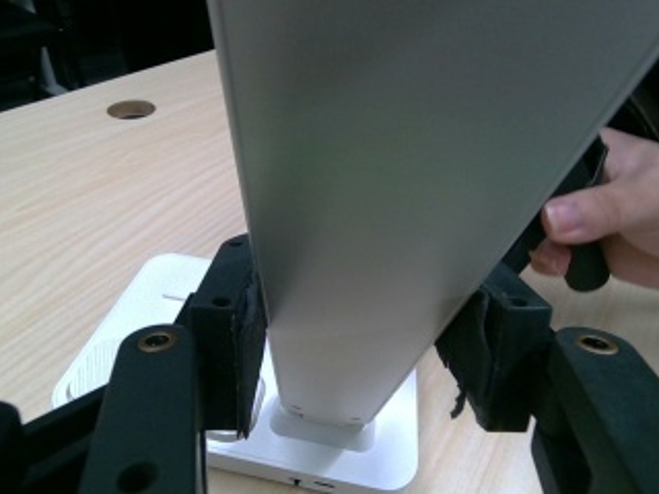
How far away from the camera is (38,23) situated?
123.6cm

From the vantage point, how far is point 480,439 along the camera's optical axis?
225mm

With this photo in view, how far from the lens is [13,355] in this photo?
23.2 cm

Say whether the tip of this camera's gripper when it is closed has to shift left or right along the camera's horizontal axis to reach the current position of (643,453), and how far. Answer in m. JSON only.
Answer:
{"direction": "right", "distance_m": 0.030}

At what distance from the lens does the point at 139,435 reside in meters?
0.052

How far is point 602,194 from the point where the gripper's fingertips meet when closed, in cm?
13.9

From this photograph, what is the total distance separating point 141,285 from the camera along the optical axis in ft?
0.875

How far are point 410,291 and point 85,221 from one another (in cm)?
31.0

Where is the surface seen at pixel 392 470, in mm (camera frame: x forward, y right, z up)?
(193, 27, -96)

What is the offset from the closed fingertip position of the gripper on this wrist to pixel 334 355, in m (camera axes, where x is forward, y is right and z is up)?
(0.003, -0.004, -0.021)

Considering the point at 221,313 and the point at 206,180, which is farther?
the point at 206,180

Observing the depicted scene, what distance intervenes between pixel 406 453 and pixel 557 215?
0.402 ft

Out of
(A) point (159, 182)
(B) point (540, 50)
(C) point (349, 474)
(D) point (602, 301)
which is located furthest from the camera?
(A) point (159, 182)

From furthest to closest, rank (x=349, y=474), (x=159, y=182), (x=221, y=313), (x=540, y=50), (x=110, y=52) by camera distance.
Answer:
(x=110, y=52), (x=159, y=182), (x=349, y=474), (x=221, y=313), (x=540, y=50)

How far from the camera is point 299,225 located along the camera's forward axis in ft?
0.230

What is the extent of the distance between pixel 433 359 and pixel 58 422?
0.225m

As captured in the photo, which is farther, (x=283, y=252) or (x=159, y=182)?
(x=159, y=182)

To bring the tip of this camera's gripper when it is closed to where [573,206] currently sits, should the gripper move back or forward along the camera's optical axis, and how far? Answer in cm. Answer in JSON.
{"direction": "forward", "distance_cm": 7.7}

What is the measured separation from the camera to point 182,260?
28.7 cm

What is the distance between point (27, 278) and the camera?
0.896ft

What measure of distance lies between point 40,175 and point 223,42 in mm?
388

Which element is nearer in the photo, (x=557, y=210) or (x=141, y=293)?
(x=557, y=210)

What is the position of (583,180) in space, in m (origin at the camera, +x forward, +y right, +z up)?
(0.203, 0.113, 0.030)

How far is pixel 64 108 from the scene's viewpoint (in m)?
0.454

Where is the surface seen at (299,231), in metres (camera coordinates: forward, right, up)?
(0.071, -0.005, 0.002)

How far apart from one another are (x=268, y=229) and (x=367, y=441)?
0.515ft

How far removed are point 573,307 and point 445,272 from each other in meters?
0.275
